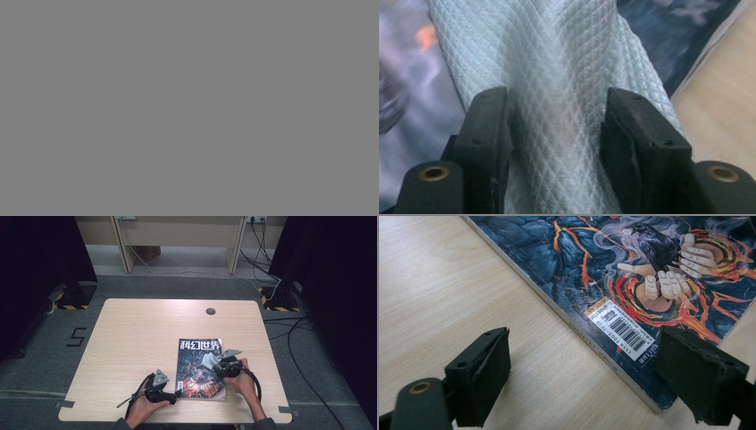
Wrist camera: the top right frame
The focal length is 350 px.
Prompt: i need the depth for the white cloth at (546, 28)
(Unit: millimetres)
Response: 84 millimetres

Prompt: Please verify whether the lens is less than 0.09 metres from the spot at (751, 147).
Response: no

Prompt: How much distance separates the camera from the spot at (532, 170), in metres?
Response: 0.079 metres

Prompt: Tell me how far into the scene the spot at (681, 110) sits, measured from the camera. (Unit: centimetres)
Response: 13.8 centimetres

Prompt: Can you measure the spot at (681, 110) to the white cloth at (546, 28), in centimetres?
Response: 7.5 centimetres

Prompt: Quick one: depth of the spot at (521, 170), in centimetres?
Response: 8.2 centimetres

